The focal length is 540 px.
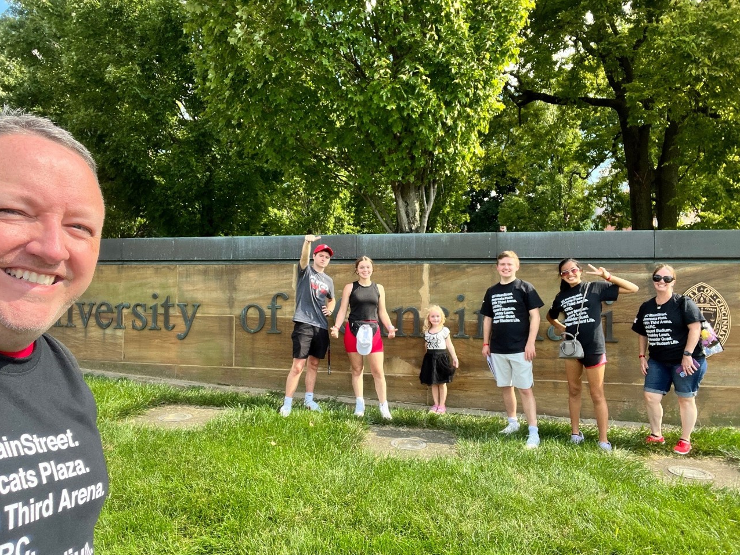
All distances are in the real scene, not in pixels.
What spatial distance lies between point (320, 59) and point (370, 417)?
218 inches

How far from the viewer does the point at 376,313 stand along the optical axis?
19.7 feet

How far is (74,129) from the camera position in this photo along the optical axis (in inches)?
499

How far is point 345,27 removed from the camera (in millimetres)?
8172

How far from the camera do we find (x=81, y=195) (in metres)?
0.97

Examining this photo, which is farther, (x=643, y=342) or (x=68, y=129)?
(x=68, y=129)

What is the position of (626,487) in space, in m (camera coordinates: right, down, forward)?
(1.77, 1.45, 3.72)

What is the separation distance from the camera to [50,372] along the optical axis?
1.12 metres

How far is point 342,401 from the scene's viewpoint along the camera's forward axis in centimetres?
663

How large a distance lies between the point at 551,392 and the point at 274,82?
21.4 ft

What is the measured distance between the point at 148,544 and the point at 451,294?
14.9ft

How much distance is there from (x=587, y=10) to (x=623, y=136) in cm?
378

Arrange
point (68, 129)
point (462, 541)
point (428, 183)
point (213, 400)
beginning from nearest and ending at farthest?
point (462, 541) < point (213, 400) < point (428, 183) < point (68, 129)

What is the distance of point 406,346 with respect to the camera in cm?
673

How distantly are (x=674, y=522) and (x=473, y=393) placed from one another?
10.9 ft

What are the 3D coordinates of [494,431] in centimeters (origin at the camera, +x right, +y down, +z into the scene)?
(122, 151, 527)

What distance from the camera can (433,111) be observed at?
833 cm

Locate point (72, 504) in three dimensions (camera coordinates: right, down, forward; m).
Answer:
(-0.58, 0.44, 1.04)

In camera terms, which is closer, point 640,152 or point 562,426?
point 562,426

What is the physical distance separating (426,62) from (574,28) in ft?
20.4

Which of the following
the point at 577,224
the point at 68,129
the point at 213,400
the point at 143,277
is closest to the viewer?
the point at 213,400

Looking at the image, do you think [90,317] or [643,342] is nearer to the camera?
[643,342]

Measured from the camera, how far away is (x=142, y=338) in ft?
25.4
